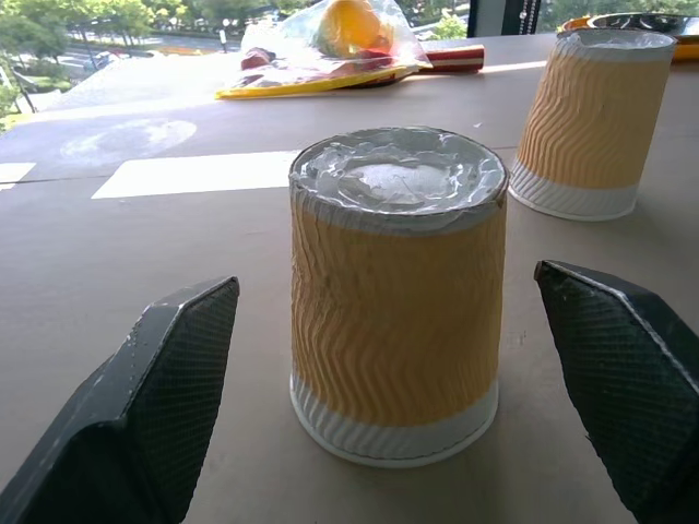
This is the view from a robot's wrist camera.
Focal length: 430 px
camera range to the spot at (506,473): 4.7 inches
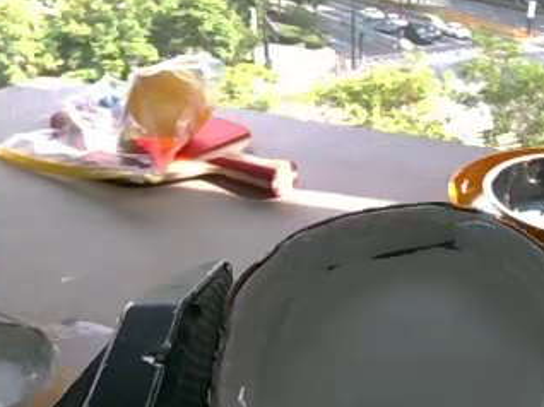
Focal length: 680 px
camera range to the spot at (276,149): 24.4 inches
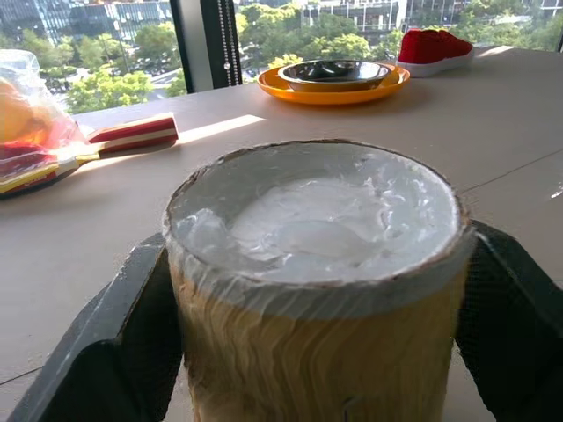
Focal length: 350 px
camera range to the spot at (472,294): 2.8 inches
